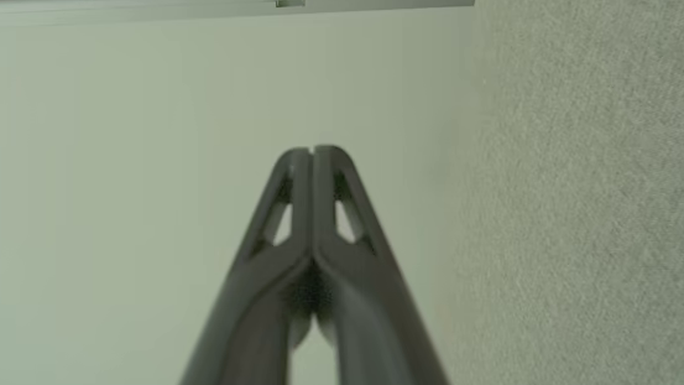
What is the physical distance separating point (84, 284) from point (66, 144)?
11.16 inches

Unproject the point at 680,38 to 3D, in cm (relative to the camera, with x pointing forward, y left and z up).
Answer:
(19.9, -10.9, 4.9)

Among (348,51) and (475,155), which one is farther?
(348,51)

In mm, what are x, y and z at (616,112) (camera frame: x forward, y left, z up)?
(239, -104, 31)

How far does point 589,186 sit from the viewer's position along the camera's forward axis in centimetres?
26.4

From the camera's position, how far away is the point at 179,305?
3.475 ft

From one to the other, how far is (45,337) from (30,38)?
0.59m

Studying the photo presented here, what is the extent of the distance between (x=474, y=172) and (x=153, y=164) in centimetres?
57.0

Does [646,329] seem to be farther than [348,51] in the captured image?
No

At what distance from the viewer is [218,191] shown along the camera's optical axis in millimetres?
907

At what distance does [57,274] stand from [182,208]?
25.7cm

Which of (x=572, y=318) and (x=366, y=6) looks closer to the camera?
(x=572, y=318)

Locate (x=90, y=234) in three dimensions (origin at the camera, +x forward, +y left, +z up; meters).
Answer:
(0.939, 0.385, -0.065)

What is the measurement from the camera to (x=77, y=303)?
103.7 cm

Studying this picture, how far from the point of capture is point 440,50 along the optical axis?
79.0 cm

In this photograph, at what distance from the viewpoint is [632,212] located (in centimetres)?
23.6

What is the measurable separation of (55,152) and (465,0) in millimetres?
590

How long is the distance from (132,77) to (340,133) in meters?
0.29

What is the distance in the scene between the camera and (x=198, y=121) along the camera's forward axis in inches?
32.46

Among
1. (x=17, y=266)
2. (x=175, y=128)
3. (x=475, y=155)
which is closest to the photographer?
(x=475, y=155)

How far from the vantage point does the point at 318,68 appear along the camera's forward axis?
790 millimetres

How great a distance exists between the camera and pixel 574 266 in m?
0.28

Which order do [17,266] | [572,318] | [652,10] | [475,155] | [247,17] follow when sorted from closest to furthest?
[652,10]
[572,318]
[475,155]
[247,17]
[17,266]
